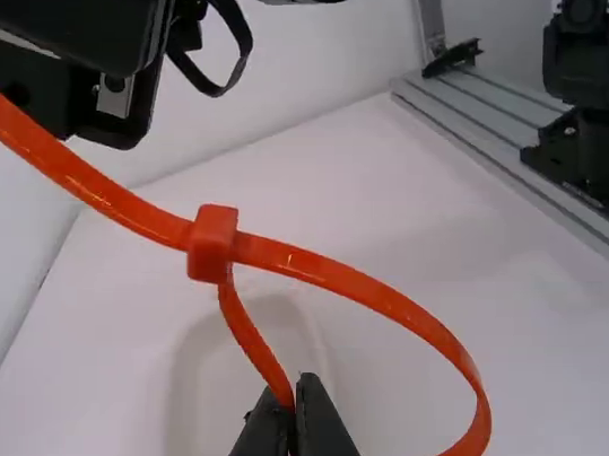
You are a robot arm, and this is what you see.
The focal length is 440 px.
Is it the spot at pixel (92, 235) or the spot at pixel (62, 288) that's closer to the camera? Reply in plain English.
Comparing how far the spot at pixel (92, 235) and the spot at pixel (62, 288) are from the camera, the nearer is the spot at pixel (62, 288).
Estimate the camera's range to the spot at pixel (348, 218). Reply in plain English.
From where the picture was taken, the spot at pixel (348, 218) is about 56.3 centimeters away.
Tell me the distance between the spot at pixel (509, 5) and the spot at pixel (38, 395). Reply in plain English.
Taking depth into account, the spot at pixel (509, 5) and the spot at pixel (38, 395) are 91.7 centimeters apart.
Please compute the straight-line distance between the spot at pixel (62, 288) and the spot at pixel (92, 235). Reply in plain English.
A string stretched from the spot at pixel (62, 288) to the spot at pixel (92, 235) would measure 15.0 centimeters.
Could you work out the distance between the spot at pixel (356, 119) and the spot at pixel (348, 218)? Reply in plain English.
Taking depth into account, the spot at pixel (356, 119) and the spot at pixel (348, 218) are 31.7 centimeters apart.
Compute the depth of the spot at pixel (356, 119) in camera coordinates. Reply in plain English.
Measured from the camera, the spot at pixel (356, 119) is 81.6 centimeters away.
